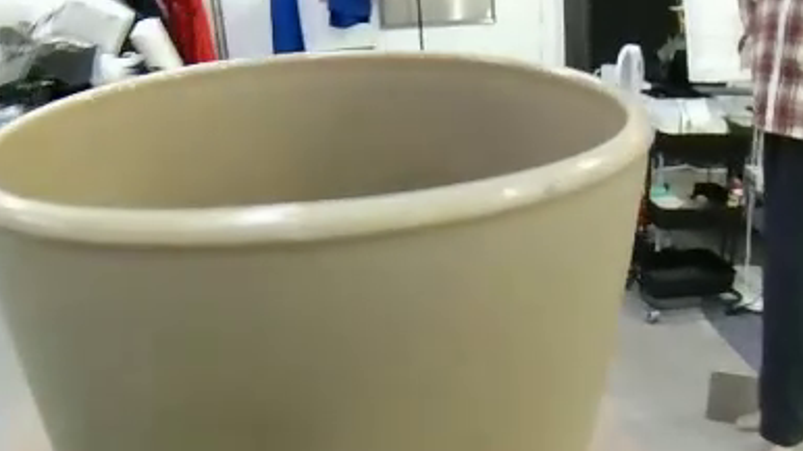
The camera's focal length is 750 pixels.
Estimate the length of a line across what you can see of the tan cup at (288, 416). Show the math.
Actual span ≈ 6.1 cm
Edge pixels: (42, 416), (593, 416)
Span in pixels = 593 − 42 = 551 px
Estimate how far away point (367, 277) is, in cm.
5.8
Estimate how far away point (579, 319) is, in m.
0.07
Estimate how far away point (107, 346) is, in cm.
6.4
